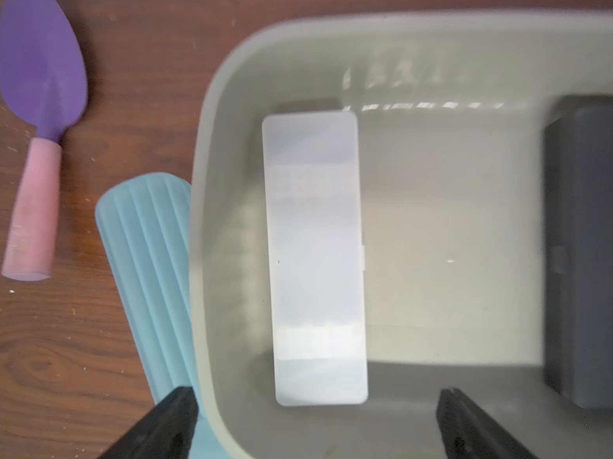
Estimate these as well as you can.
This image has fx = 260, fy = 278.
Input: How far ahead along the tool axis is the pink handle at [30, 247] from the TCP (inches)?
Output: 4.2 in
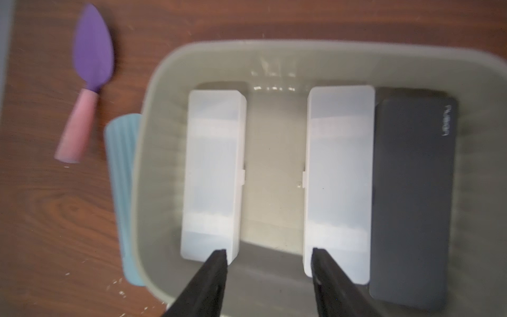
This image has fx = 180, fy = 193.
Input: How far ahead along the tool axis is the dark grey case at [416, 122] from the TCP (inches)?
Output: 4.5 in
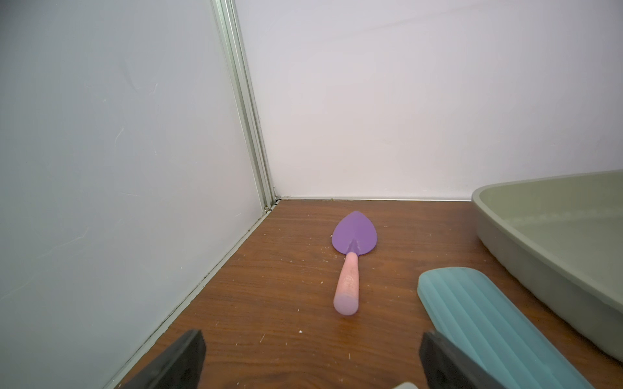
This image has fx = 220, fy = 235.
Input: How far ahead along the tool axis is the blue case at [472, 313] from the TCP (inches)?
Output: 3.4 in
